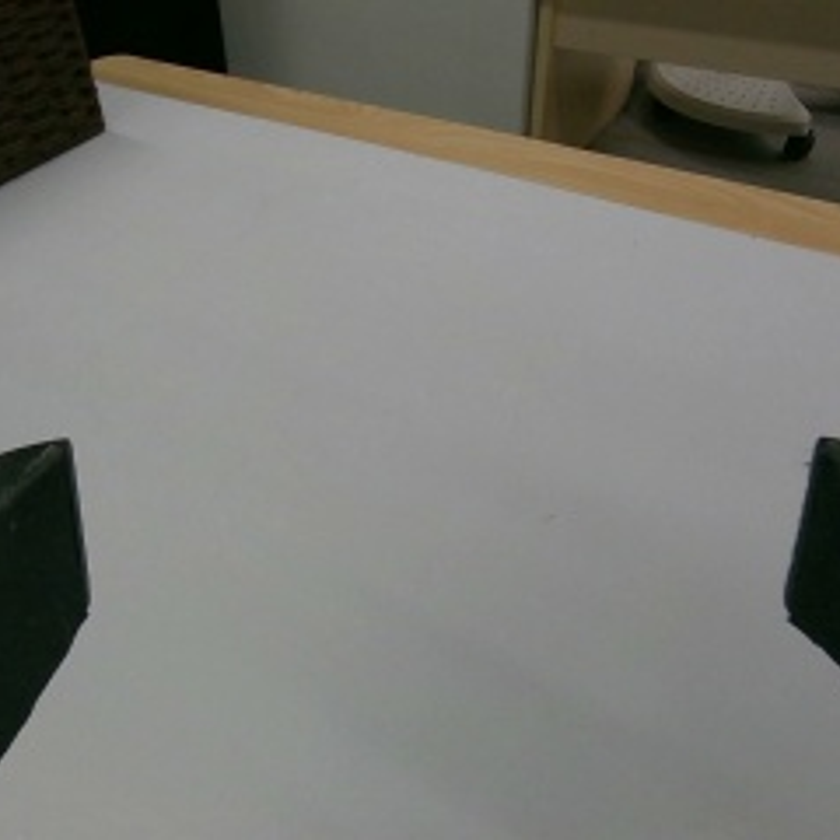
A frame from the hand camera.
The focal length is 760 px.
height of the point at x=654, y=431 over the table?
0.0 cm
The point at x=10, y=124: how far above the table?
3.2 cm
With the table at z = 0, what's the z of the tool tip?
12.8 cm
